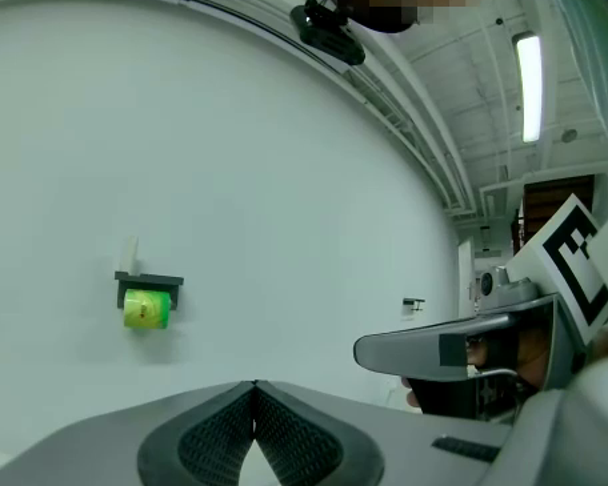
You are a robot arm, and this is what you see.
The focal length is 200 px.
**Question:** What distance separates pixel <262, 281> from the camera (mm)?
**Answer:** 691

**Question:** What distance separates pixel <434, 350> from the camera (mm)?
**Answer:** 87

**Question:** What distance separates pixel <222, 147> from the camera (mm)?
**Answer:** 669

